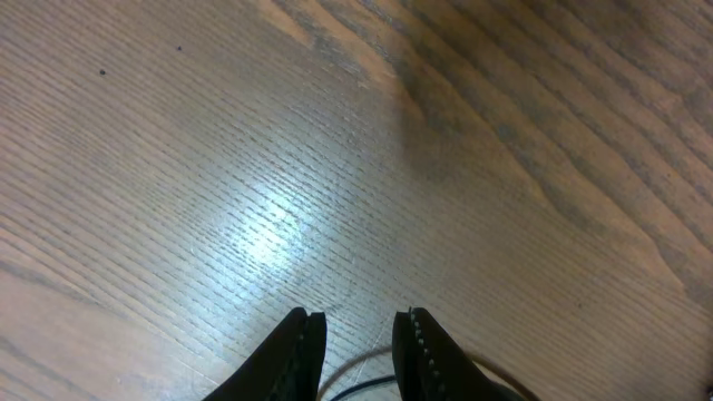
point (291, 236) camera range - 187mm
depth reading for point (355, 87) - 165mm
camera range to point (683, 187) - 169mm
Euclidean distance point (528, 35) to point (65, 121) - 221mm
